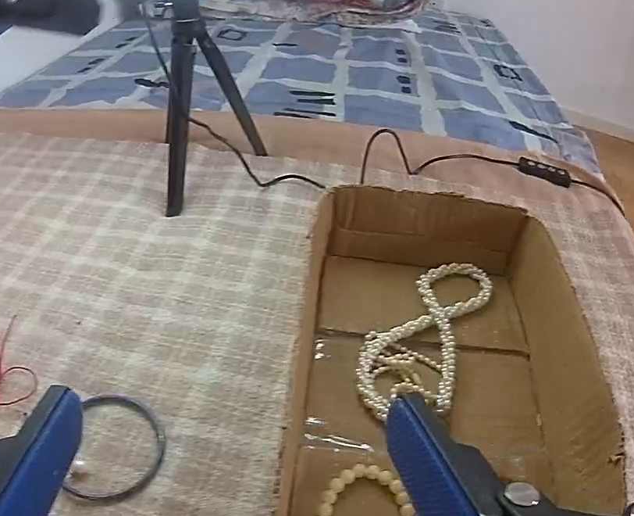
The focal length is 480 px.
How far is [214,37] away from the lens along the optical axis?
2.984 feet

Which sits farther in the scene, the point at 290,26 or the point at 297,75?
the point at 290,26

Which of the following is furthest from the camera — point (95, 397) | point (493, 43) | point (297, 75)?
point (493, 43)

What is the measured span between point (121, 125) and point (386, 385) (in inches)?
17.67

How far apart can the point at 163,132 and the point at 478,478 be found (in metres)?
0.53

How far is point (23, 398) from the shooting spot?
0.25 metres

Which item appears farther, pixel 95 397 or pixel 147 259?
pixel 147 259

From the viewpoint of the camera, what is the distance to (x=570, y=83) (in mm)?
1471

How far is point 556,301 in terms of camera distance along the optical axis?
0.30 meters

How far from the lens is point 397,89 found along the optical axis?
73.7cm

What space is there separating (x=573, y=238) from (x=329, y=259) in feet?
0.84

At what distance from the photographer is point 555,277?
0.999 feet

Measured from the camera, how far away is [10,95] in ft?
2.23

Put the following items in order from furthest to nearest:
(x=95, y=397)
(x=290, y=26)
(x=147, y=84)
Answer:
(x=290, y=26) > (x=147, y=84) > (x=95, y=397)

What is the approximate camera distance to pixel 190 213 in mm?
414

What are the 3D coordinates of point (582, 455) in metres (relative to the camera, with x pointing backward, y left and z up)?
(-0.225, -0.155, -0.107)

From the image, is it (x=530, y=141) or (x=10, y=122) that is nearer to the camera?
(x=10, y=122)

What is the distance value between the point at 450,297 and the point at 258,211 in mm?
183

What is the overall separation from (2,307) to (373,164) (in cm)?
38.1

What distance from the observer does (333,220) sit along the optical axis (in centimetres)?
36.0

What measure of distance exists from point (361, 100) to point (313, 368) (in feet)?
1.62

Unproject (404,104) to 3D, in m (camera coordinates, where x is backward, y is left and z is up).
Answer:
(-0.682, -0.136, 0.224)

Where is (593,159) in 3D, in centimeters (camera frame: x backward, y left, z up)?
(-61.2, -41.1, 14.0)
